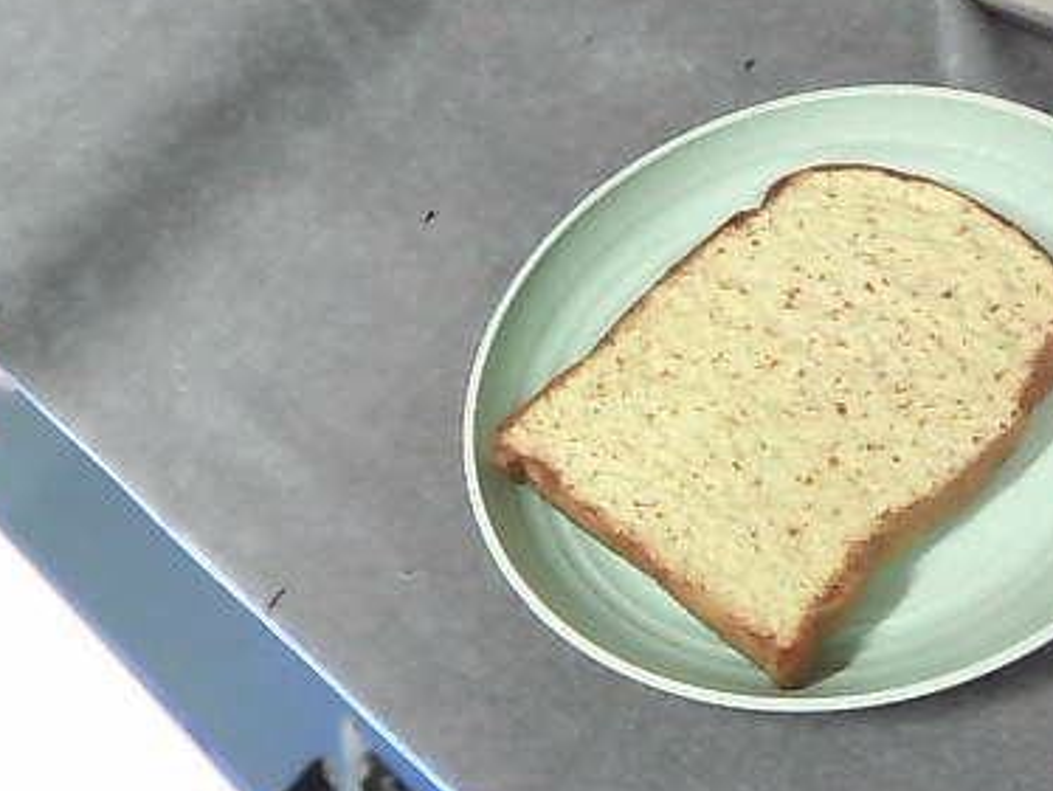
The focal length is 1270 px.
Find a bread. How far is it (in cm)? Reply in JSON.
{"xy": [817, 387], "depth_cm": 35.4}
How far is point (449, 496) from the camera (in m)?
0.42
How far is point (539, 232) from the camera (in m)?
0.45
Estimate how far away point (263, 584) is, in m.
0.43
